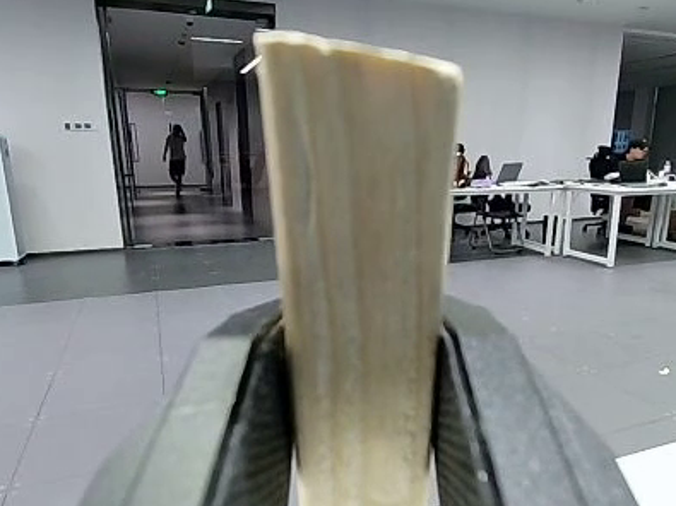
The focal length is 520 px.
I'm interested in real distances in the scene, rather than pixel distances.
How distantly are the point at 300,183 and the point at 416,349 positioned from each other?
2.9cm

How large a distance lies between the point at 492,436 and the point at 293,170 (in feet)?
0.136

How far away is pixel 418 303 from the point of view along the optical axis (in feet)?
0.239

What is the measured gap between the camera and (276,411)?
0.077 m

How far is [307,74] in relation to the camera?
6.7cm

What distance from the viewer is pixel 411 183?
70 millimetres

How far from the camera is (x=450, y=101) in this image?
68 millimetres

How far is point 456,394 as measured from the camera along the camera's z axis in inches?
2.59

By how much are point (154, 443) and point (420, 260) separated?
4.0 cm

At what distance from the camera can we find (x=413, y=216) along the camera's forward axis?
70mm

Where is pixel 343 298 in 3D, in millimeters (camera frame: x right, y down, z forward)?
(1, 6, 73)

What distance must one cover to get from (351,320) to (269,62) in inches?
1.37

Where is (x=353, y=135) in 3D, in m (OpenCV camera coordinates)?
(0.002, -0.015, 0.068)

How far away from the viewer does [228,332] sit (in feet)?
0.257

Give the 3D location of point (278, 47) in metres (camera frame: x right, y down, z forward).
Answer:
(-0.007, -0.025, 0.066)

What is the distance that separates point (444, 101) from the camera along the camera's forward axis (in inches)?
2.68

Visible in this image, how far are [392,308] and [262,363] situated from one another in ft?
0.065
